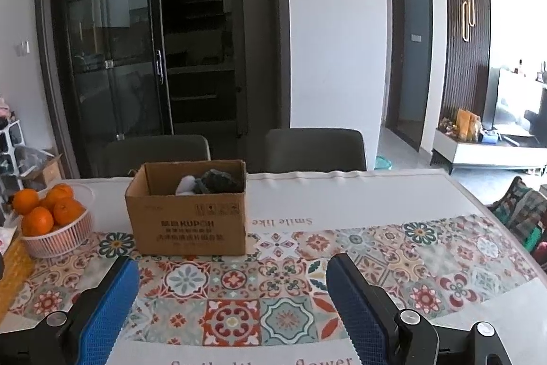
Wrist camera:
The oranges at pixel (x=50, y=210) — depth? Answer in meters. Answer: ~0.60 m
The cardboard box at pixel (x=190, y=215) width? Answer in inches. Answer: ~9 in
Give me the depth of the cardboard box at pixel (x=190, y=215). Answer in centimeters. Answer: ~54 cm
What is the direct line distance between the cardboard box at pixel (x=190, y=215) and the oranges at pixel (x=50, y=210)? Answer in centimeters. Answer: ~36 cm
